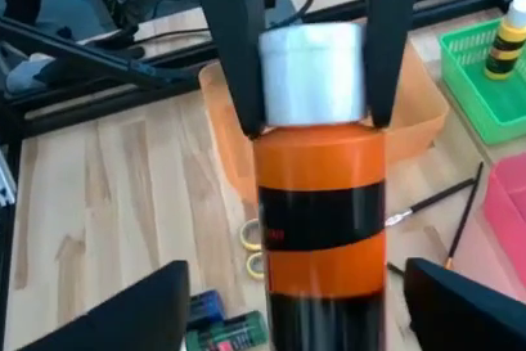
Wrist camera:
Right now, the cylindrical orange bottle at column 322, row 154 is 3.5 cm from the gripper tips.
